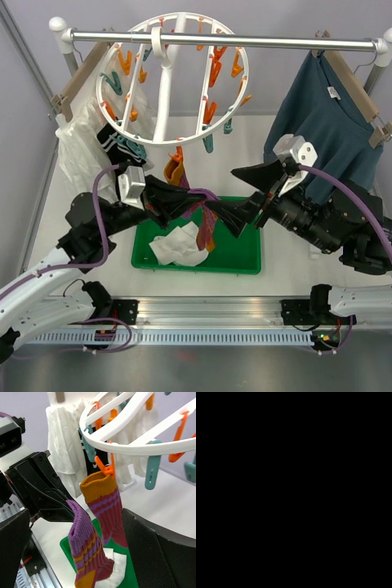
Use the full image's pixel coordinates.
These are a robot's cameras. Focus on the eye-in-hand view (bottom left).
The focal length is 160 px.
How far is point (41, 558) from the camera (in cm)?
60.6
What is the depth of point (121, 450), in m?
0.218
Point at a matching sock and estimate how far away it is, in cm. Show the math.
Position in the image: (104, 500)
Opposite edges: (95, 516), (121, 505)
Apparent size = √((121 - 95)² + (516 - 505)²) = 28 px
Actual size ≈ 5.2 cm
Depth = focal length × actual size / apparent size = 160 × 5.2 / 28 = 29.7 cm
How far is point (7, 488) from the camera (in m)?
0.322
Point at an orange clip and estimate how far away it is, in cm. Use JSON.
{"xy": [104, 467], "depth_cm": 26.7}
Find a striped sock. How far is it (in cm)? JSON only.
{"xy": [83, 551], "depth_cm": 19.0}
